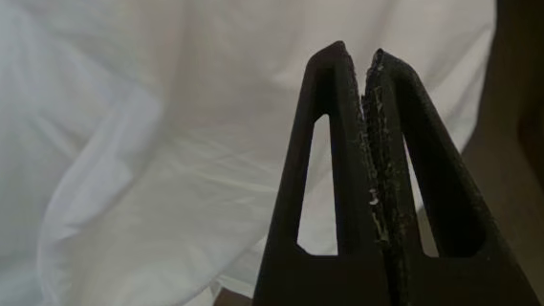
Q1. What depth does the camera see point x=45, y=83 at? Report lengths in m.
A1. 0.370 metres

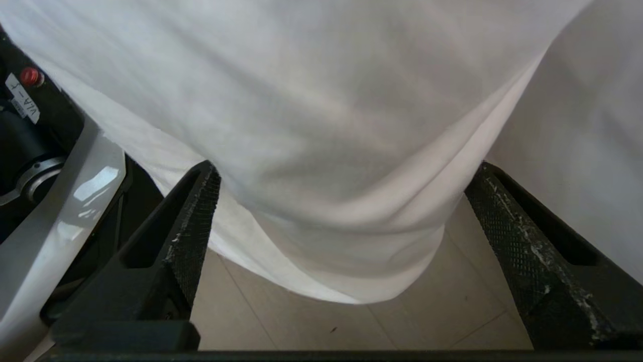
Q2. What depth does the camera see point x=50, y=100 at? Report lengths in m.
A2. 0.468 metres

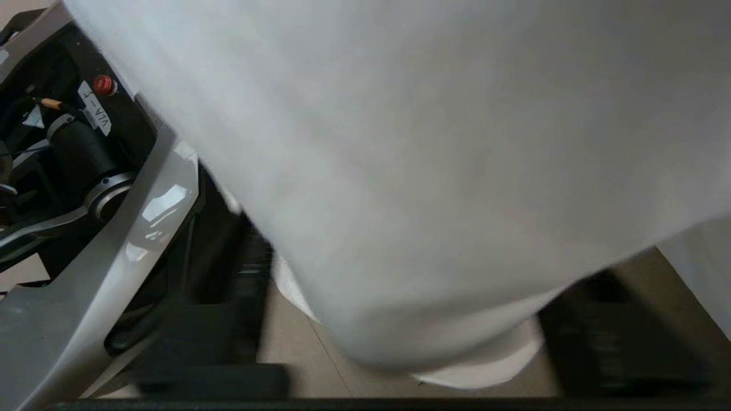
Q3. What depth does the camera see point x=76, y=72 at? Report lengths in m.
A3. 0.521 metres

